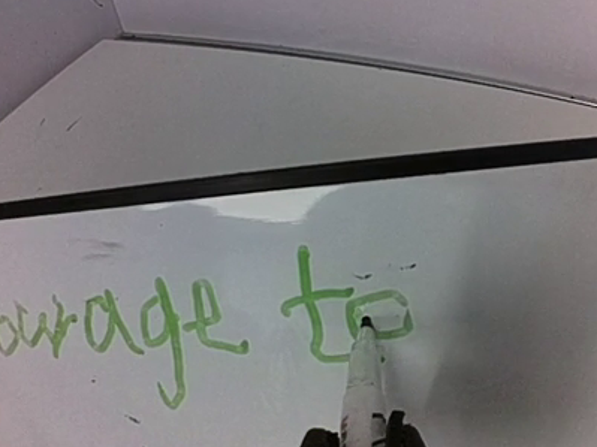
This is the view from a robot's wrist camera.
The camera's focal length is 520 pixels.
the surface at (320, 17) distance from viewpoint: 58 centimeters
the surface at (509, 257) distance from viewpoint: 13 centimeters
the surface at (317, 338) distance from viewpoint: 15 centimeters
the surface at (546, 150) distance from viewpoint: 13 centimeters
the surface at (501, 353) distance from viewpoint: 14 centimeters
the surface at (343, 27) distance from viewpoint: 57 centimeters
